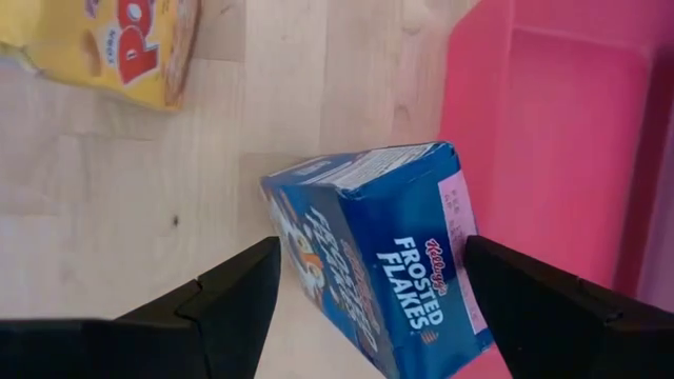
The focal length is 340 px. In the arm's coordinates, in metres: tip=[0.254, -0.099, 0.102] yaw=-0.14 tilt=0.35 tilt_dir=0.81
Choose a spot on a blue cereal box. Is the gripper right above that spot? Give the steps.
Blue cereal box: at (380, 253)
Where the gripper would land: (371, 250)
Error right in the image ≈ -0.001 m
Error up in the image ≈ 0.002 m
Image right, in the arm's axes = (cos(yaw), sin(yaw)) = (cos(-0.14), sin(-0.14)) = (0.990, -0.140)
Image up, in the arm's axes = (-sin(yaw), cos(yaw)) = (0.140, 0.990)
Move = error right · image right + error up · image up = -0.001 · (0.990, -0.140) + 0.002 · (0.140, 0.990) = (-0.001, 0.002) m
Goal = tip + move = (0.254, -0.099) + (-0.001, 0.002) = (0.253, -0.097) m
Length of the move = √((-0.001)² + 0.002²) = 0.002 m
Lined up (within 0.02 m)? 0.002 < 0.02, so yes
